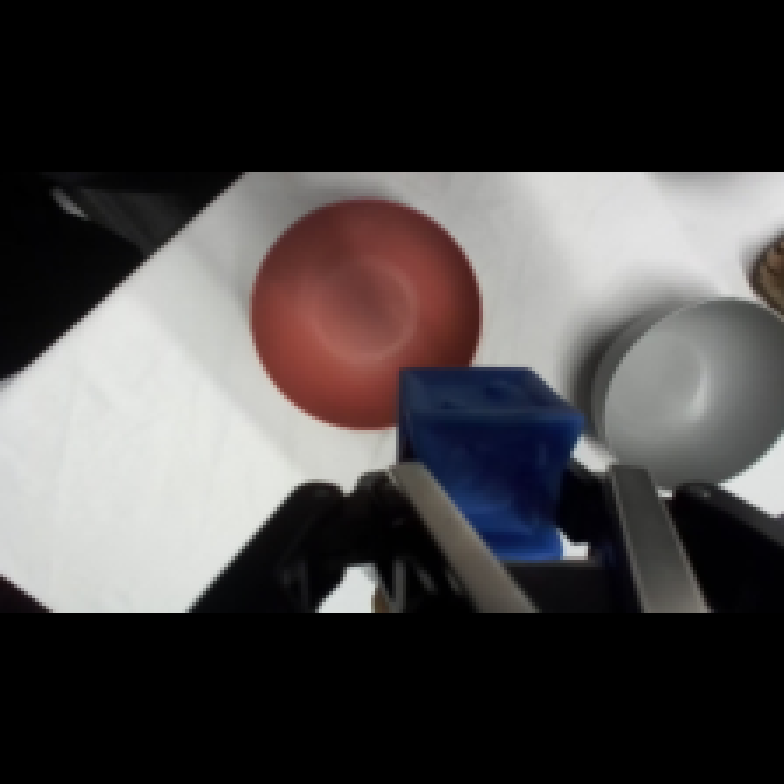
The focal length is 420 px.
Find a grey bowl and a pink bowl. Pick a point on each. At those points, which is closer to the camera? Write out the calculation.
Grey bowl: pixel (698, 390), depth ≈ 40.8 cm
Pink bowl: pixel (365, 309), depth ≈ 36.8 cm
Comparison: 36.8 < 40.8
Closer to the camera: pink bowl
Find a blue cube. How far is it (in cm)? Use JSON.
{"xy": [491, 446], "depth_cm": 12.4}
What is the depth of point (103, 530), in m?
0.41
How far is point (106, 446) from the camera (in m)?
0.39
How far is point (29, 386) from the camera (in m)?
0.37
